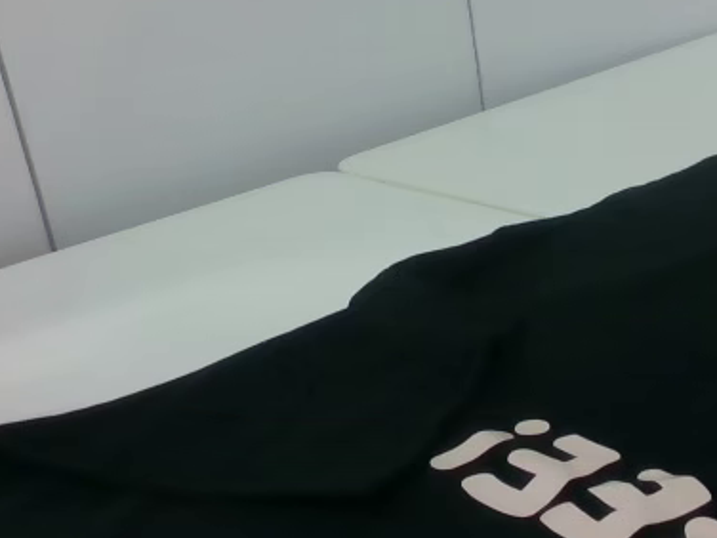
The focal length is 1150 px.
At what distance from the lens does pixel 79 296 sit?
72.8 cm

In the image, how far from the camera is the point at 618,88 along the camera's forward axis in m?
1.013

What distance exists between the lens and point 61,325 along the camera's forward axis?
683mm

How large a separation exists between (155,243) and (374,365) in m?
0.322

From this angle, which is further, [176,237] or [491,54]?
[491,54]

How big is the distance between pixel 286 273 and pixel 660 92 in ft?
1.417

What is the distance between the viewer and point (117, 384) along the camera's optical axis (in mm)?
583

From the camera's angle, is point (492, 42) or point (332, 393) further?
point (492, 42)

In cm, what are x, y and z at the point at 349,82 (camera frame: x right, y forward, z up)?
(-0.7, 97.7, 15.8)

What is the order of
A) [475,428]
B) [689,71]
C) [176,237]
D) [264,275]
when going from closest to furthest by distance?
[475,428] → [264,275] → [176,237] → [689,71]

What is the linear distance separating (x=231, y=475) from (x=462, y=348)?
131mm

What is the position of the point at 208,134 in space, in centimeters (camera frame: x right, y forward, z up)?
(-11.9, 92.5, 10.8)

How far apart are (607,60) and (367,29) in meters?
0.266

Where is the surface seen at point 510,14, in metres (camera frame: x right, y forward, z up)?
(0.137, 1.040, 0.231)

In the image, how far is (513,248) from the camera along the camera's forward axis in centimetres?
65.1

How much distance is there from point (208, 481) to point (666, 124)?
21.11 inches

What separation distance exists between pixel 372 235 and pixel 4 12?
321 mm

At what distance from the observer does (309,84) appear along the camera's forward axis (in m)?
0.959

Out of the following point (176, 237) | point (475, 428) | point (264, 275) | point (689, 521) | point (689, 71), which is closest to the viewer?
point (689, 521)

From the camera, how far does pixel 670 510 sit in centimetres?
38.0

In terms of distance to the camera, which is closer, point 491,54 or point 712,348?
point 712,348

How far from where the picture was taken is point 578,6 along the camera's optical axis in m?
1.072

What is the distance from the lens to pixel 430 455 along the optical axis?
447mm
